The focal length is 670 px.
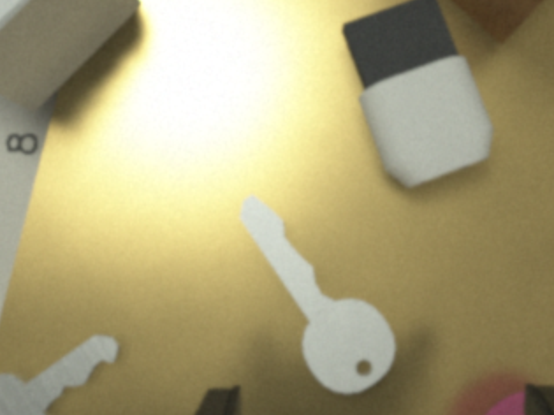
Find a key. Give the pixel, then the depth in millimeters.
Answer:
(331, 320), 161 millimeters

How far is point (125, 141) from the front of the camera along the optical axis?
170 mm

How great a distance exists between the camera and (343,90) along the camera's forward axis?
0.17 metres

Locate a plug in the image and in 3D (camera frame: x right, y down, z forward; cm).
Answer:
[417, 92], at (3.3, -2.7, 15.3)

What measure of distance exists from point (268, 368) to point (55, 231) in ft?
0.20

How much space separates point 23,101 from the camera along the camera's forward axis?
0.16m

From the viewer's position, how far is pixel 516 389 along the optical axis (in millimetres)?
161

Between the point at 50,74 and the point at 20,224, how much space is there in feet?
0.12

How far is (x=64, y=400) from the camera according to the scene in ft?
0.54

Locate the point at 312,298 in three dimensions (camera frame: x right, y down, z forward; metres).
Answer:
(0.009, 0.022, 0.162)

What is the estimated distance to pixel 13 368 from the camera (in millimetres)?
166

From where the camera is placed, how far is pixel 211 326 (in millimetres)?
165

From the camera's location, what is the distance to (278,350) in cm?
16.4

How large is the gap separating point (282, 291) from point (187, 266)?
0.079 ft

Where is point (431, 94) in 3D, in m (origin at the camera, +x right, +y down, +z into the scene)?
(0.036, -0.026, 0.153)
